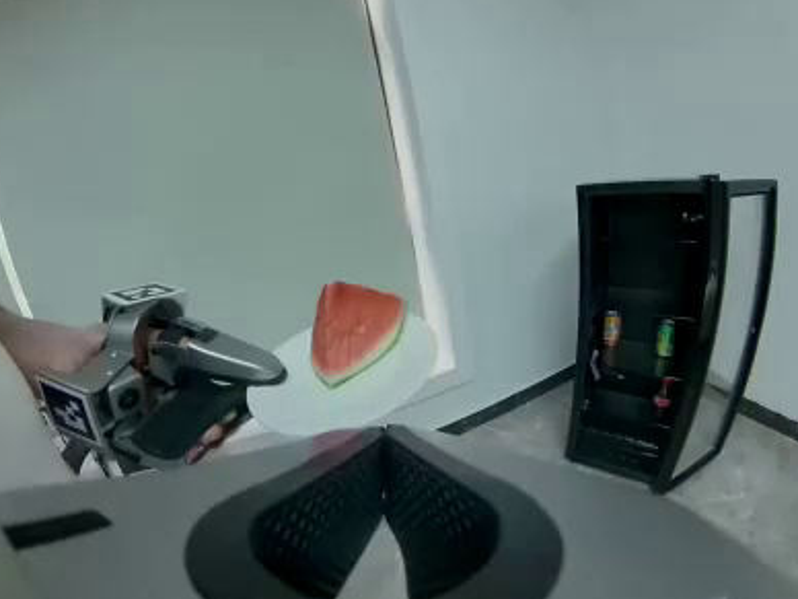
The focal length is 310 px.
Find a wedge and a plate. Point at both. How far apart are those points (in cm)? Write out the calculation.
Wedge: at (356, 328), depth ≈ 22.6 cm
Plate: at (391, 369), depth ≈ 21.3 cm
Gap across the image ≈ 3.8 cm
Depth gap = 22.6 - 21.3 = 1.3 cm
Distance = √(gap across the image² + depth gap²) = √(3.8² + 1.3²) = 4.0 cm
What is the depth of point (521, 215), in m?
1.246
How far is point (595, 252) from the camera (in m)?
0.875
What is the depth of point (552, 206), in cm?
128.9
